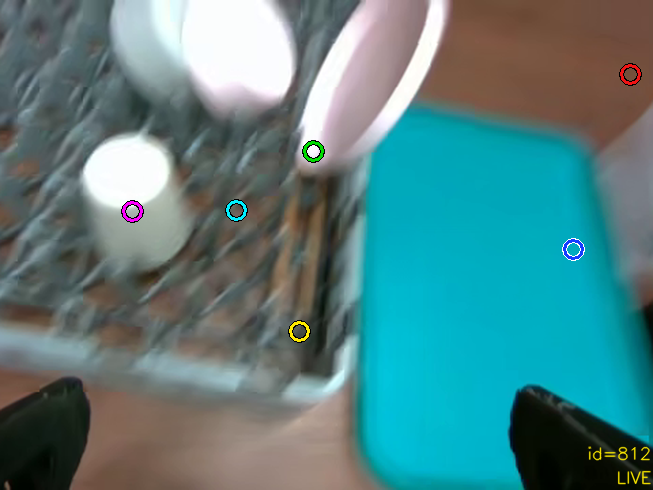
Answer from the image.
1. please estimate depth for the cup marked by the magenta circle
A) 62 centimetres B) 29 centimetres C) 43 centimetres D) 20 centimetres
B) 29 centimetres
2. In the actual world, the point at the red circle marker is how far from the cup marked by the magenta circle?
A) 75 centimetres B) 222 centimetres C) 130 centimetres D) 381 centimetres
A) 75 centimetres
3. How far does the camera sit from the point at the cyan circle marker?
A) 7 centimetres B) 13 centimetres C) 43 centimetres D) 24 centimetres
C) 43 centimetres
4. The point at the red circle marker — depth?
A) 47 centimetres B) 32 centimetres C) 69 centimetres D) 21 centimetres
C) 69 centimetres
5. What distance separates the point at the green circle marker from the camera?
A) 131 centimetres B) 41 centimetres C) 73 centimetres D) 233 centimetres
B) 41 centimetres
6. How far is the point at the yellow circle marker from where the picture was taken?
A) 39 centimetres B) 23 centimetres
A) 39 centimetres
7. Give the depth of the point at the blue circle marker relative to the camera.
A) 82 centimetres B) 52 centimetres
B) 52 centimetres
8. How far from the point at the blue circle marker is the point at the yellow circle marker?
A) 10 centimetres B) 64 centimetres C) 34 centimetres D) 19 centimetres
C) 34 centimetres
